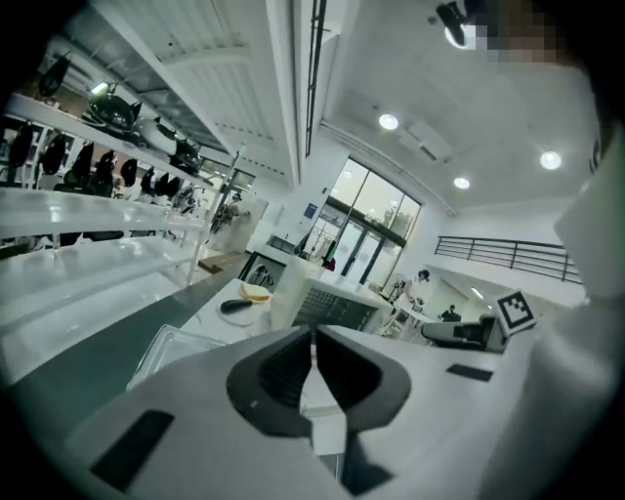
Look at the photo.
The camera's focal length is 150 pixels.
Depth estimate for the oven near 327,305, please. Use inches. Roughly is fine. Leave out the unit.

29

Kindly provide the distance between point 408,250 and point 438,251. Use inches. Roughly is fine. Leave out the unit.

46

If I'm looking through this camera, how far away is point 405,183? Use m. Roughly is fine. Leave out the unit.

4.21

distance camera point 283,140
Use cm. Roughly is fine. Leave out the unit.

202

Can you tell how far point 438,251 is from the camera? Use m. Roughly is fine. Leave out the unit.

4.13

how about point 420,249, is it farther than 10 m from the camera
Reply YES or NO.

NO

